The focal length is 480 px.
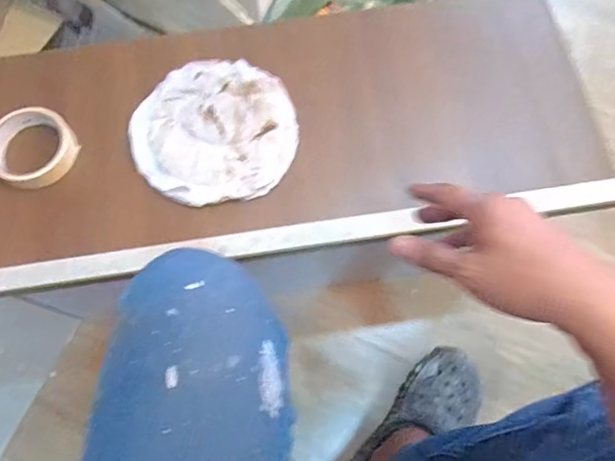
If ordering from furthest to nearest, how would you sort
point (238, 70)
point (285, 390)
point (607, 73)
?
point (607, 73) > point (238, 70) > point (285, 390)

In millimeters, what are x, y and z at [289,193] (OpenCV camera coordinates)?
(-21, -41, 529)

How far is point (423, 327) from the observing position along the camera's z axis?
2.720ft

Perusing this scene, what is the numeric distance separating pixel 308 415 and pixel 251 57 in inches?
21.14

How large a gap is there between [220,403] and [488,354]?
607 mm

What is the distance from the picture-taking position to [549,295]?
29.9 centimetres

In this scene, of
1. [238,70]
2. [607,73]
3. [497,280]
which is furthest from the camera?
[607,73]

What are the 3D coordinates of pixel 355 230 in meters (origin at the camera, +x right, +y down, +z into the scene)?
(0.050, 0.000, 0.505)

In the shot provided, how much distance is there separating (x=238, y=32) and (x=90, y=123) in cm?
21.0

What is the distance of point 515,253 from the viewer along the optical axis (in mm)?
312

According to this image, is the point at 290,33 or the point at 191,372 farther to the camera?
the point at 290,33

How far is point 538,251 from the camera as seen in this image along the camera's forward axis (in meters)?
0.306

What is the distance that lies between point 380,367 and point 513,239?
0.523 m

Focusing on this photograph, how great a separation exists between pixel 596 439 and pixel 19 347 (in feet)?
2.686

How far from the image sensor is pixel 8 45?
0.726m

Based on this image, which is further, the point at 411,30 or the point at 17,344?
the point at 17,344

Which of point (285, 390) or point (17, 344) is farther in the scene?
point (17, 344)

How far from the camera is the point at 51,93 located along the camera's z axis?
1.841ft

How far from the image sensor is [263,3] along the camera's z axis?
0.889 meters

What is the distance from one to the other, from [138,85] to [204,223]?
0.655 feet

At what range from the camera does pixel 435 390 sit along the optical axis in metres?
0.714

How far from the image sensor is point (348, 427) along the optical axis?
0.757m

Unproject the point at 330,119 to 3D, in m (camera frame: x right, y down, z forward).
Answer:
(0.026, -0.128, 0.553)
